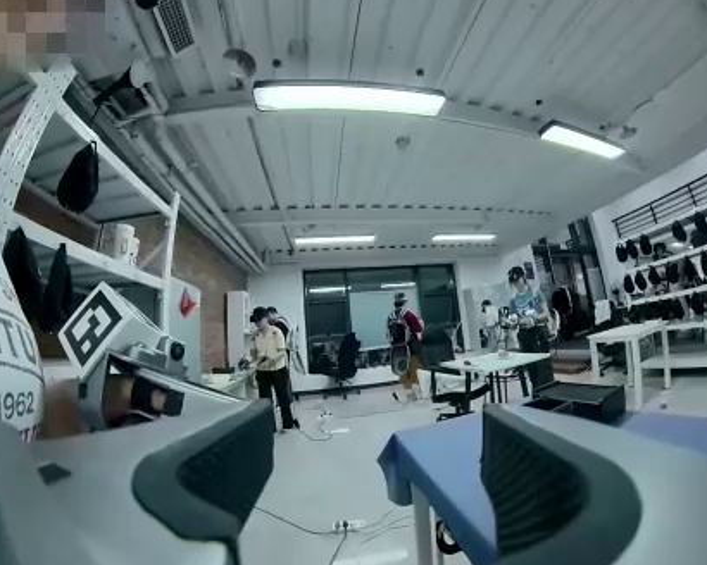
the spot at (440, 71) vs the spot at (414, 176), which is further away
The spot at (414, 176).
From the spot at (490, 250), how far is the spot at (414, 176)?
About 2.53 m.
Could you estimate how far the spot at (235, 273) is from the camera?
About 4.11 m.
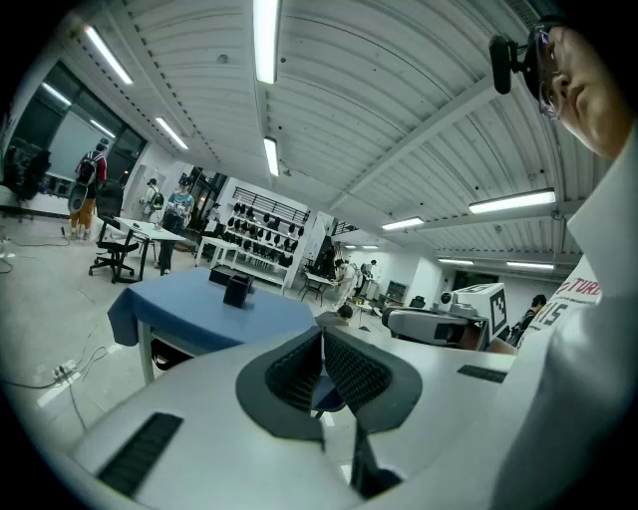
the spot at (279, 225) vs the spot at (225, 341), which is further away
The spot at (279, 225).
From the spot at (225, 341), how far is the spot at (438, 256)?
About 5.60 m.
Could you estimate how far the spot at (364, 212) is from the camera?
About 3.95 m.
